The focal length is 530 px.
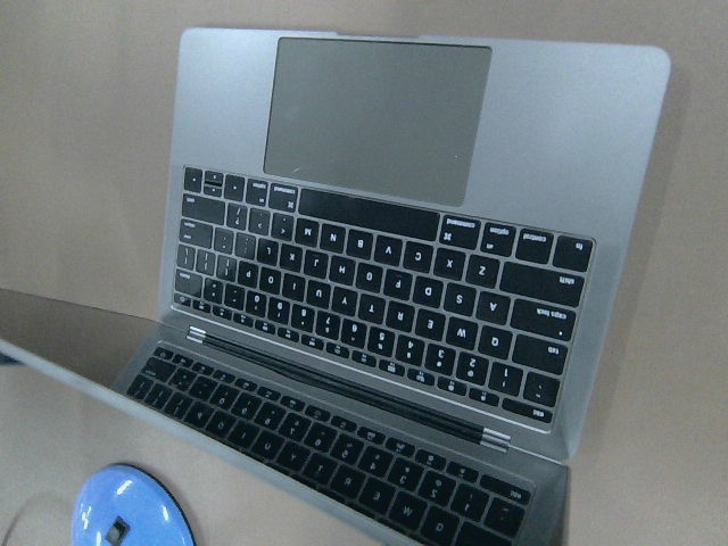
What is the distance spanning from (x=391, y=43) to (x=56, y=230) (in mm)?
339

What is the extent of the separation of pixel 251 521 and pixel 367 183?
0.268 meters

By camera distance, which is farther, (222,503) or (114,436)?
(114,436)

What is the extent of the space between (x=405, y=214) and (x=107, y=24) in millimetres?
290

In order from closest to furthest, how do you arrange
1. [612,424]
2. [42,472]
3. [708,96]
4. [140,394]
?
[708,96] → [612,424] → [140,394] → [42,472]

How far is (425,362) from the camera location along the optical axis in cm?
30.9

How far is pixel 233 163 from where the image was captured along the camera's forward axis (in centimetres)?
35.6

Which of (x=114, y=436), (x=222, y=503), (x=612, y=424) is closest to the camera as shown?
(x=612, y=424)

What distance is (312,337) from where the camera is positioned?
13.46 inches

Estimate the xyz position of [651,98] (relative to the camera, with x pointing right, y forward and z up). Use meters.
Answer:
(0.135, 0.248, 0.082)

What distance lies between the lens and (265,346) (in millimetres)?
360

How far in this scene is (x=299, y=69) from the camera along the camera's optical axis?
32.7 cm

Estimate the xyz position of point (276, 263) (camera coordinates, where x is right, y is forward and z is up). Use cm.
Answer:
(-5.9, 34.8, 0.5)

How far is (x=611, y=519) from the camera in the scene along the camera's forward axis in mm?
282

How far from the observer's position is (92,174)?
0.430 meters

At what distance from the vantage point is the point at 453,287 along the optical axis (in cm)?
29.7

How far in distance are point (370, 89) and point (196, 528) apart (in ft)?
1.183

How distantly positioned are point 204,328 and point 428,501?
20.7cm

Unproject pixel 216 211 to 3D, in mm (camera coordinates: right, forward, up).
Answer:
(-103, 366, 42)

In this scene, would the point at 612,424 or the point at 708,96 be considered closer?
the point at 708,96

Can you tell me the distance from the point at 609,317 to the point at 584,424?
0.062m

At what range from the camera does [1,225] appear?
1.616 feet

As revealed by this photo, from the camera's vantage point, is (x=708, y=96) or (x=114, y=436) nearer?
(x=708, y=96)
